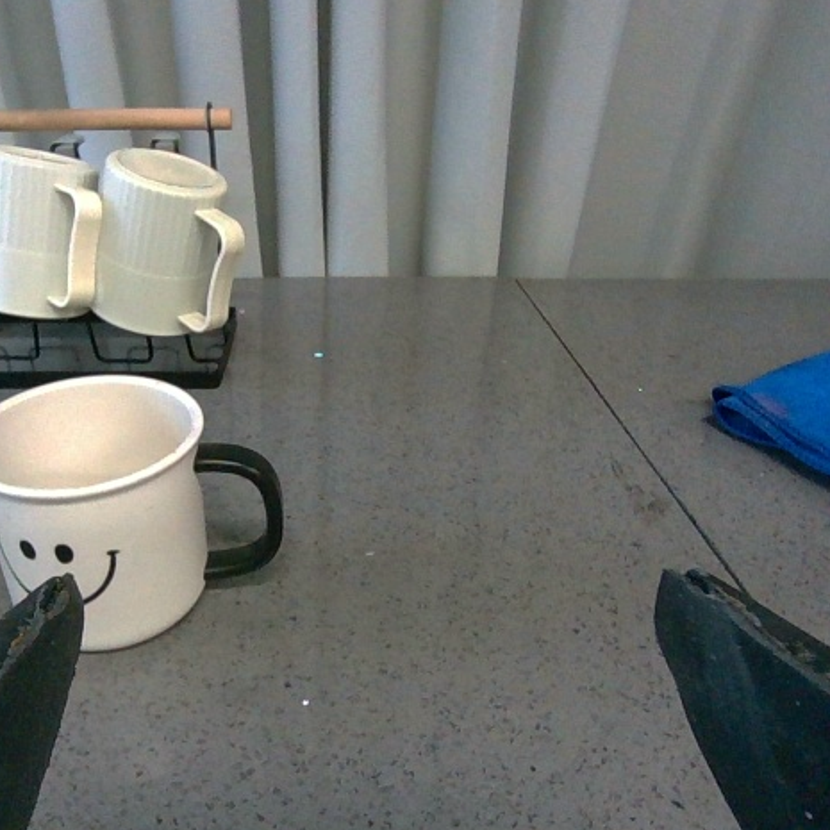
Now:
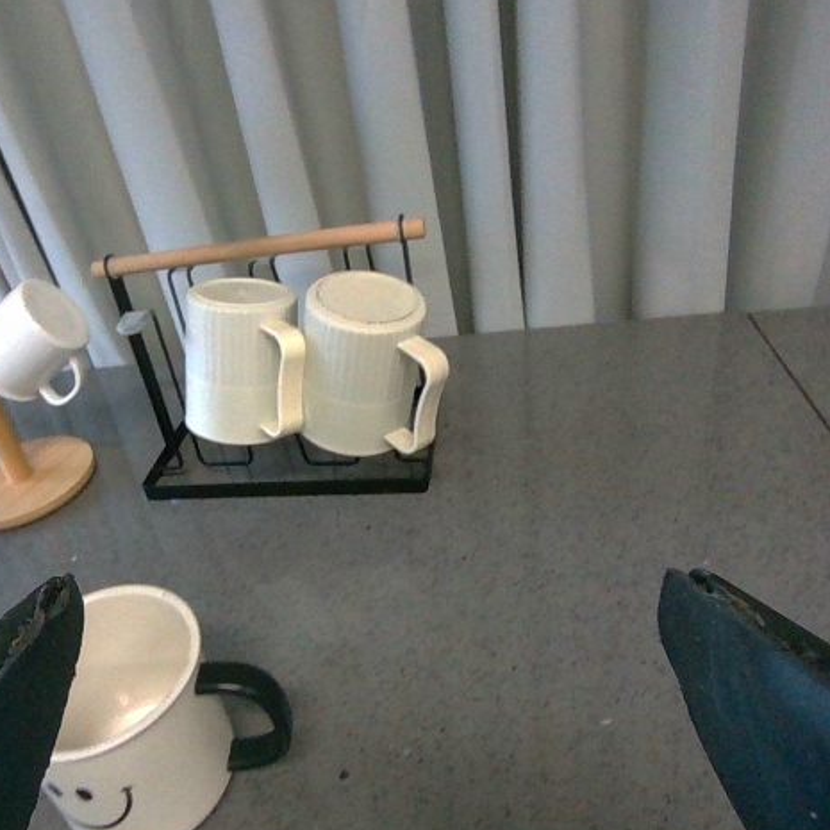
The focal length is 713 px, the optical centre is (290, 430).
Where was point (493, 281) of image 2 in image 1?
[298, 225]
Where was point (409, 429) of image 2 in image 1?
[203, 311]
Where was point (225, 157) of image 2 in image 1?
[37, 61]
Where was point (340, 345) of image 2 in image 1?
[137, 205]
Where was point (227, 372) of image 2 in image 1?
[15, 231]
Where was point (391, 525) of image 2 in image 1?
hidden
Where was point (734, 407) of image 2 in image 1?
[499, 338]
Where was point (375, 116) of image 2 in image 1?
[194, 40]
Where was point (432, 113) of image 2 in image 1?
[250, 48]
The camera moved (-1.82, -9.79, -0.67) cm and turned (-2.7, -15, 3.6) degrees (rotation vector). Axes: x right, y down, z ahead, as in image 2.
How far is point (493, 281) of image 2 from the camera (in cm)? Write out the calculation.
Same point in image 1: (298, 225)
Lens distortion: small
Corrected for the turn = (298, 225) rotated by (2.7, 15, -3.6) degrees = (476, 174)
Parallax in y = 174 - 281 = -107 px
Pixels from centre = 174 - 430 = -256 px
Depth = (focal length * move down - pixels from centre * move ahead) / parallax = (713 * (-9.79) - (-256) * (-0.67)) / (-107) = (-6980.27 - 171.52) / (-107) = -7151.79 / (-107) = 66.8 cm
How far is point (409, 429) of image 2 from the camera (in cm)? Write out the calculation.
Same point in image 1: (203, 311)
Lens distortion: small
Corrected for the turn = (203, 311) rotated by (2.7, 15, -3.6) degrees = (382, 276)
Parallax in y = 276 - 429 = -153 px
Pixels from centre = 276 - 430 = -154 px
Depth = (focal length * move down - pixels from centre * move ahead) / parallax = (713 * (-9.79) - (-154) * (-0.67)) / (-153) = (-6980.27 - 103.18) / (-153) = -7083.45 / (-153) = 46.3 cm
